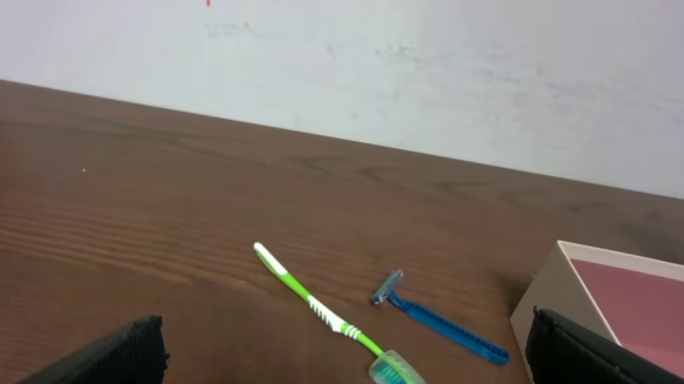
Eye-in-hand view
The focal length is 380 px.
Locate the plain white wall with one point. (430,68)
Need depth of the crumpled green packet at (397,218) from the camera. Not in the image.
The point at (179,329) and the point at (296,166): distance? 286 mm.
